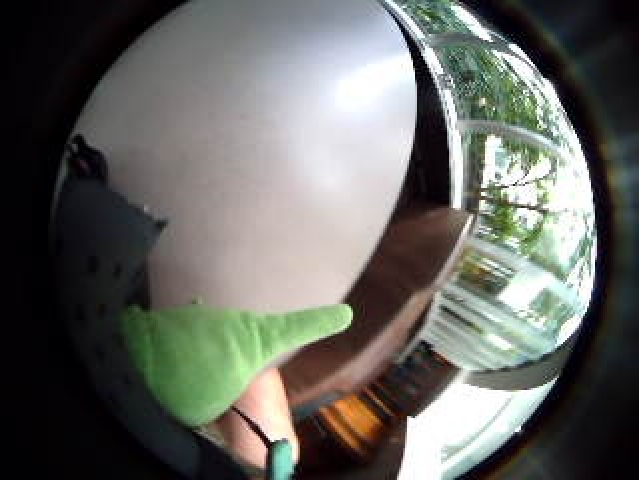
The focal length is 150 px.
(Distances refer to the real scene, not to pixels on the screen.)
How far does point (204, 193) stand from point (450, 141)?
1.044 m

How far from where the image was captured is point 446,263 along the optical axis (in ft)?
1.828

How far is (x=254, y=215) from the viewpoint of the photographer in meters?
0.090

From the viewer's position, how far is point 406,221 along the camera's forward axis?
2.910 feet

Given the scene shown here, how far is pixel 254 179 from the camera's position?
0.083 m

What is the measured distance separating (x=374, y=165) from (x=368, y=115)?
0.152ft

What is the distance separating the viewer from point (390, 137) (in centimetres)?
13.0

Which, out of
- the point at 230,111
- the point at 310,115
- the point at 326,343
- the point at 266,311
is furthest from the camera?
the point at 326,343

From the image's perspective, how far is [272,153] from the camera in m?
0.083

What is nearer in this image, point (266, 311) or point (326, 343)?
point (266, 311)

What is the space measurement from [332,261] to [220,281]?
9.5 cm

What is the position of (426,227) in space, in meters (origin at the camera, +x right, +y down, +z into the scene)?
(0.597, -0.025, 0.778)

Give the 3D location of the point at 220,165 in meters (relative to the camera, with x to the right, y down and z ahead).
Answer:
(-0.059, -0.037, 0.070)

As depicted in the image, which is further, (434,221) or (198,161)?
(434,221)

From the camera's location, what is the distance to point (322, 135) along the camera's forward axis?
0.095m

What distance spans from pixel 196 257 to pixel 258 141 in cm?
8.2

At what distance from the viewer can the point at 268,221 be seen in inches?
3.80

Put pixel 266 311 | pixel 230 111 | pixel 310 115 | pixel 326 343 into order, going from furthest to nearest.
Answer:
pixel 326 343 → pixel 266 311 → pixel 310 115 → pixel 230 111

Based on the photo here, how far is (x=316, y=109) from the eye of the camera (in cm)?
8.6

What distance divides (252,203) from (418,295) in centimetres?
68.0

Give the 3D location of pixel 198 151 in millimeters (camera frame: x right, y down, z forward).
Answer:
(-69, -44, 60)

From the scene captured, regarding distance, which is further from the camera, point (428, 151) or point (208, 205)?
point (428, 151)

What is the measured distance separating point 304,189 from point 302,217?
0.066ft
